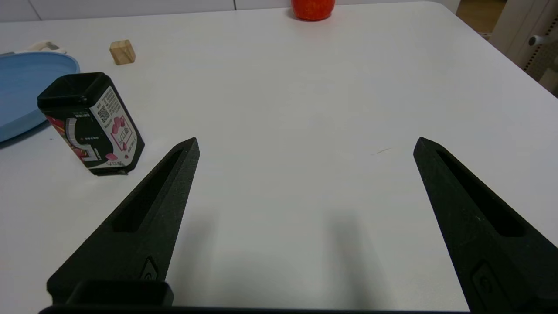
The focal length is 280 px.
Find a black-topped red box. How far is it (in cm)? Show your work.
Pixel: (89, 124)
Edge pixels: (68, 145), (122, 101)
Size in pixels = √((122 − 68)² + (145 − 101)²) = 70 px
Real size ≈ 5.5 cm
Depth = focal length × real size / size in pixels = 280 × 5.5 / 70 = 22.0 cm
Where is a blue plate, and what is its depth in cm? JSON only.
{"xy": [25, 83], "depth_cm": 38.2}
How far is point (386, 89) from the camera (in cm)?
33.4
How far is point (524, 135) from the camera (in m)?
0.268
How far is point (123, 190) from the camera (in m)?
0.243
